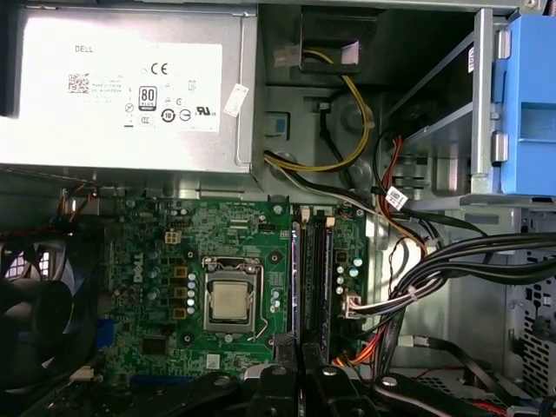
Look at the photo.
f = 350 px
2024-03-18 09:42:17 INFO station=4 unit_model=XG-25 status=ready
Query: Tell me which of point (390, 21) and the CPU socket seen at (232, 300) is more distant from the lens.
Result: CPU socket seen at (232, 300)
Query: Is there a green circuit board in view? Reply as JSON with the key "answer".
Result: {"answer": "yes"}
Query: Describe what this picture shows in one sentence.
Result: The inside of an open desktop computer case is seen from above, with a motherboard, a power supply, a fan and bundles of cables, and dark gripper fingers at the bottom edge.
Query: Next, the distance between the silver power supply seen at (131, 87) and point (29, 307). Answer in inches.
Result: 5.4
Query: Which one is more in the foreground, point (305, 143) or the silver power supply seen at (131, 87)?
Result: silver power supply seen at (131, 87)
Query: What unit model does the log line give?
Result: XG-25
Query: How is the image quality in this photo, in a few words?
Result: Somewhat soft and grainy
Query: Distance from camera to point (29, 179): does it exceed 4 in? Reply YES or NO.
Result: YES
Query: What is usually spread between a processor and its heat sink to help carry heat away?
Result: Thermal paste
